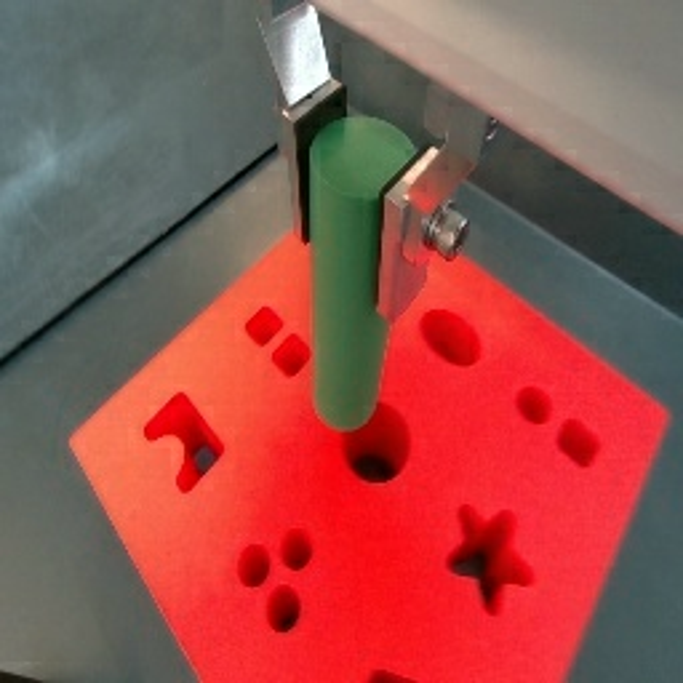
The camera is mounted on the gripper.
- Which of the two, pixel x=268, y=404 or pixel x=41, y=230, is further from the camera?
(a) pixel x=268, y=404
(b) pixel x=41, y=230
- b
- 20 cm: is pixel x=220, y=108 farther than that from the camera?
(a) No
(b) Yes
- b
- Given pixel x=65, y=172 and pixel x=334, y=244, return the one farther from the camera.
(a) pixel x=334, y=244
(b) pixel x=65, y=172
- b
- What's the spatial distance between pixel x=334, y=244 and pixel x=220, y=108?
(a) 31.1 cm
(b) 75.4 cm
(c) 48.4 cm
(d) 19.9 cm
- a
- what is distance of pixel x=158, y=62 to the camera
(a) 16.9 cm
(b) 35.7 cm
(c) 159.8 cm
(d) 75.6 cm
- b
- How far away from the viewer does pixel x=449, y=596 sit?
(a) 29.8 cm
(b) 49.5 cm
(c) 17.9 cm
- c
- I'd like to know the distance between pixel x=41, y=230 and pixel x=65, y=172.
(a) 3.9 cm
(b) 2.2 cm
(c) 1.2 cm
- a
